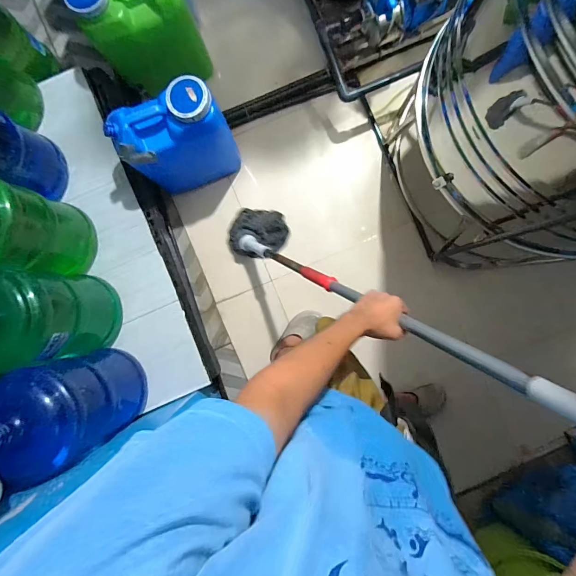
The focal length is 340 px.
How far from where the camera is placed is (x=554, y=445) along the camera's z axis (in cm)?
116.3

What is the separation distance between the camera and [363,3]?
1.035 metres

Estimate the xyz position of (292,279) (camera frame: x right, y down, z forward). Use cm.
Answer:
(2.5, -4.0, 139.5)

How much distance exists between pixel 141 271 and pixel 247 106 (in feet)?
2.421

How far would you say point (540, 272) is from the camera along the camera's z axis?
4.637 ft

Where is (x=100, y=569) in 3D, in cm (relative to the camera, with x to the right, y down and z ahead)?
(-7.2, 10.8, 14.3)

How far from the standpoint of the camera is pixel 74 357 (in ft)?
3.165

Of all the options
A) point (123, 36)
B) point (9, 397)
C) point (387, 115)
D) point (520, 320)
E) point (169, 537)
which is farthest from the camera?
point (520, 320)

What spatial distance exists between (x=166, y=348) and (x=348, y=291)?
690 mm

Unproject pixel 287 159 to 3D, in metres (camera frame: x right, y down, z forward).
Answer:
(0.002, -0.515, 1.349)

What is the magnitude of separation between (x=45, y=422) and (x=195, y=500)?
2.654 ft

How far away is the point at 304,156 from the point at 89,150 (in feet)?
2.477

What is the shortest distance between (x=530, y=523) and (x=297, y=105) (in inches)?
67.59

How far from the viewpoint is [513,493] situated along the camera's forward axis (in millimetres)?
1241

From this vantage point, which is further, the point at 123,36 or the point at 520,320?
the point at 520,320

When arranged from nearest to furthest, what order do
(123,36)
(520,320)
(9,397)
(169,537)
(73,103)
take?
(169,537), (9,397), (123,36), (73,103), (520,320)

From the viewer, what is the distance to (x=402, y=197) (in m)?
1.269

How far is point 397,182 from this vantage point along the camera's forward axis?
1.273m

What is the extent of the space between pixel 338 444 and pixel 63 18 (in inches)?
72.44

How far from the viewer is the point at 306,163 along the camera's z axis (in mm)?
1346

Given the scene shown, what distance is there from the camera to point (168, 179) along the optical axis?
124.0 cm

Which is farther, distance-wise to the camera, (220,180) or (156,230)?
(220,180)

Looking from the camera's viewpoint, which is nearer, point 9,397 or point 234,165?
point 9,397
